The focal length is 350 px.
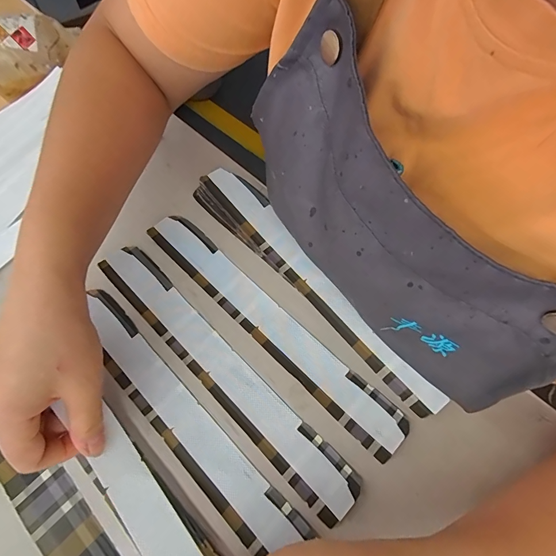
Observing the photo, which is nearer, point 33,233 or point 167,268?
point 33,233

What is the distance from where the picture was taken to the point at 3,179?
322mm

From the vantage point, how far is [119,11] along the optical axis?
0.251 m

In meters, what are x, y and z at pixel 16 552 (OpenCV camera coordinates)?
(-0.166, 0.174, 0.220)

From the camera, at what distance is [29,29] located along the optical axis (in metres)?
0.344

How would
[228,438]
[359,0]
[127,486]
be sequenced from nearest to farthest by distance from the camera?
[359,0] < [127,486] < [228,438]

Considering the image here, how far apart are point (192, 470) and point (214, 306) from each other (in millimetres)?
121

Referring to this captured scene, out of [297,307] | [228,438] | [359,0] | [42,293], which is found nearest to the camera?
[359,0]

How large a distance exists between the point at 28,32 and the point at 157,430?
40.2 cm

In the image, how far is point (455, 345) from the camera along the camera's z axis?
20.0 centimetres

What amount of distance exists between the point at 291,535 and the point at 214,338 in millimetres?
142

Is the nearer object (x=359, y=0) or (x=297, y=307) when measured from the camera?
(x=359, y=0)

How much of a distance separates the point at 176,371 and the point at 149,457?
60 mm

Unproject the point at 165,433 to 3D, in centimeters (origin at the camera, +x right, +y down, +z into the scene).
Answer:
(-8.2, 11.3, 25.5)

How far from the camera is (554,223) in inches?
5.81

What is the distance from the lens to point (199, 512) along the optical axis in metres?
0.235

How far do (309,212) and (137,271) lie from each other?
0.166 metres

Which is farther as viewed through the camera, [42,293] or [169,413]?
[169,413]

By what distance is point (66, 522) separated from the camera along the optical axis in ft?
0.749

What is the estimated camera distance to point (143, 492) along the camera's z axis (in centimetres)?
22.5

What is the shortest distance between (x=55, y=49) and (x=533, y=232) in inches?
17.66

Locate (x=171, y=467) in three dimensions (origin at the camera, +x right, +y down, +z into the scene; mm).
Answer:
(-75, 132, 245)

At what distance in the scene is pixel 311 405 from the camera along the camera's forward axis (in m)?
0.265
